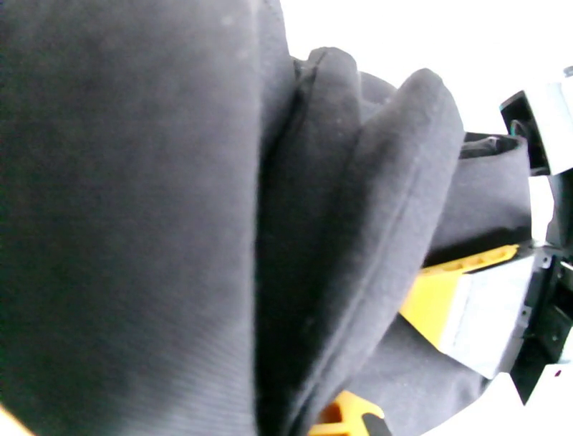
How far does pixel (x=345, y=41) lie from the point of view of this shot? around 322 mm
Does pixel (x=448, y=60) lie beyond 200 mm of the camera? Reply YES or NO. YES
Pixel (x=448, y=60) from pixel (x=460, y=79), distance? around 83 mm
How far away does pixel (x=485, y=347) sit from the point where this was shot? around 96 mm
What's the camera depth reading for pixel (x=475, y=68)? around 407 mm
What's the camera depth reading for pixel (x=339, y=36)? around 310 mm
Depth of pixel (x=460, y=79) from the viewer? around 436 mm
